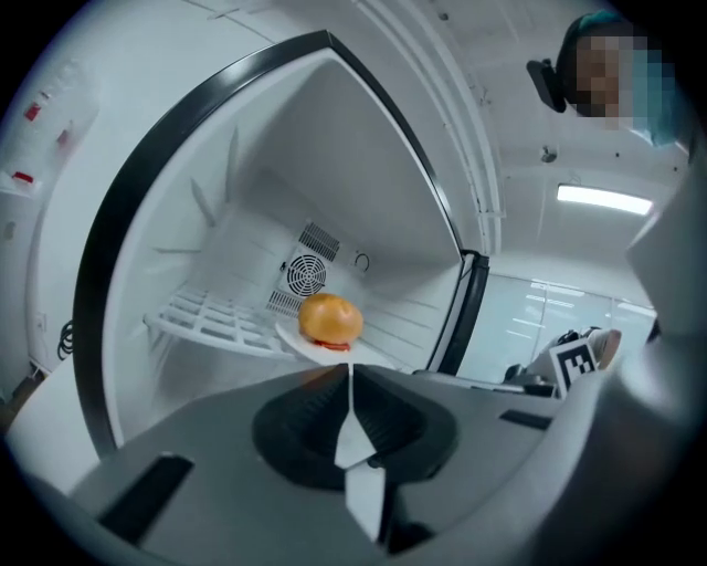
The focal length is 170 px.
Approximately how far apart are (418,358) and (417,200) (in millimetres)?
267

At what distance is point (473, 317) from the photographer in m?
0.27

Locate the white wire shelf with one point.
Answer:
(206,321)

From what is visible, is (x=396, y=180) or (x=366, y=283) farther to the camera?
(x=366, y=283)

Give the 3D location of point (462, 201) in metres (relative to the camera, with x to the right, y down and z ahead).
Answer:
(1.425, -1.056, 1.809)

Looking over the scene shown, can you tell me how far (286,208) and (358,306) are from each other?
0.28m

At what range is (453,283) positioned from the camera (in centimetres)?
29.5

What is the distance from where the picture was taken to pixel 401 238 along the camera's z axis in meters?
0.31

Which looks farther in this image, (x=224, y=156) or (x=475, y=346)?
(x=475, y=346)

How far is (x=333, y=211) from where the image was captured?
1.014 ft

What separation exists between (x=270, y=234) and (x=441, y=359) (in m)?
0.38

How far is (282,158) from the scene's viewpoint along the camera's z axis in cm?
20.2

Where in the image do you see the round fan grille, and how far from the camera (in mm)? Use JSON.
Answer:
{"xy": [302, 273], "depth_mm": 303}

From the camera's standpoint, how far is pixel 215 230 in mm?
194

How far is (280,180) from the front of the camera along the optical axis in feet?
0.82

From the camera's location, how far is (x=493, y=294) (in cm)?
221.4

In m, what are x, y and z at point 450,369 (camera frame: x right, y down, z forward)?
(0.179, 0.159, 0.260)

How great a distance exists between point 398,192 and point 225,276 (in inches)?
11.12
